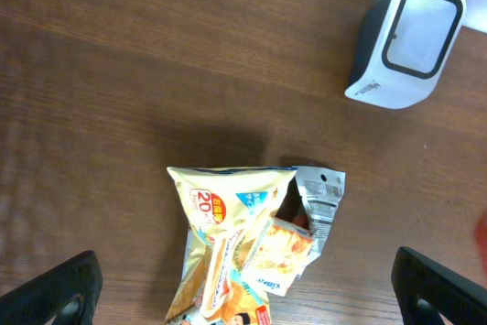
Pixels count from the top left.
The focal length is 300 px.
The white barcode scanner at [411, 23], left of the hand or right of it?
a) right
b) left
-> a)
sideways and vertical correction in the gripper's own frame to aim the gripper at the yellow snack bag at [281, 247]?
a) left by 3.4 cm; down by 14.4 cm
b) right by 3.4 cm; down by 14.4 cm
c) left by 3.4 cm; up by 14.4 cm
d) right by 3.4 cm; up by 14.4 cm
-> b)
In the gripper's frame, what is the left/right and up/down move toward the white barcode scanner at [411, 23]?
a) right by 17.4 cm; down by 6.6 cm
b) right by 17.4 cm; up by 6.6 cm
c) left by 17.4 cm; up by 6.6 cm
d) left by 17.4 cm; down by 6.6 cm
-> b)
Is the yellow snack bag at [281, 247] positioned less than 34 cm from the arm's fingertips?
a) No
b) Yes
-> b)
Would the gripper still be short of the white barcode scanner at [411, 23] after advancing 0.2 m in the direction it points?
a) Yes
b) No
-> a)
